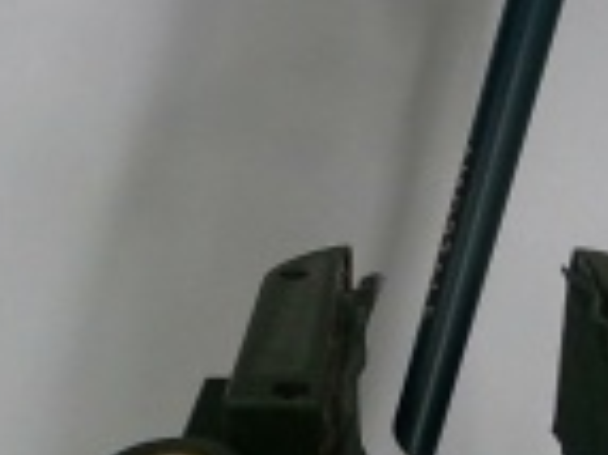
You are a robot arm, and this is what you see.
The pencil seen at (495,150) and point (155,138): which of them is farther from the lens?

point (155,138)

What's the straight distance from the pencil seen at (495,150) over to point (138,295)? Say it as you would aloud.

one hundred twenty-eight millimetres

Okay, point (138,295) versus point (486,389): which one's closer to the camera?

point (486,389)

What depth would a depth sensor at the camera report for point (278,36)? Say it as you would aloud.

two hundred forty-one millimetres

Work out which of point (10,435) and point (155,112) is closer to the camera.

point (10,435)

